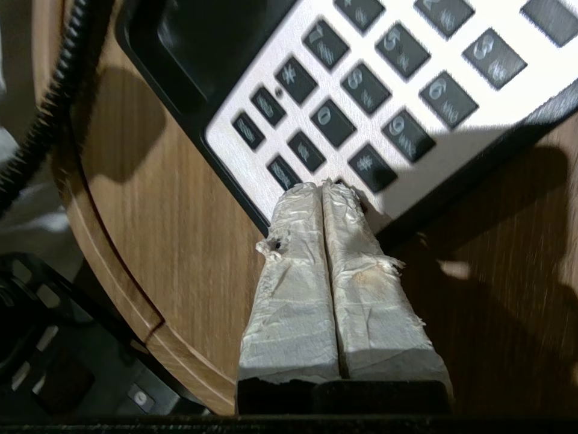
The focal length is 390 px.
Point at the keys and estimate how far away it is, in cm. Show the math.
Location: (333, 120)
Opposite edges: (319, 108), (346, 138)
Size in pixels = √((346 − 319)² + (138 − 108)²) = 40 px
Actual size ≈ 1.4 cm
Distance = focal length × actual size ÷ size in pixels = 390 × 1.4 ÷ 40 = 13.7 cm
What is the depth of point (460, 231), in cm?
15.5
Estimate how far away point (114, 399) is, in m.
0.390
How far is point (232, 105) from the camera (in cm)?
15.1
